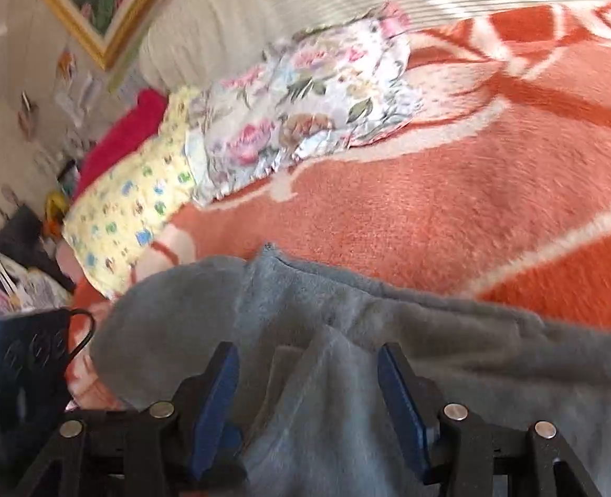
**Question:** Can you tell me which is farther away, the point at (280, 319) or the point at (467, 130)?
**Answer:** the point at (467, 130)

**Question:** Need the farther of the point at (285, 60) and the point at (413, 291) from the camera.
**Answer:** the point at (285, 60)

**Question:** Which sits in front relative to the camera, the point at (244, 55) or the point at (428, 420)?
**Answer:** the point at (428, 420)

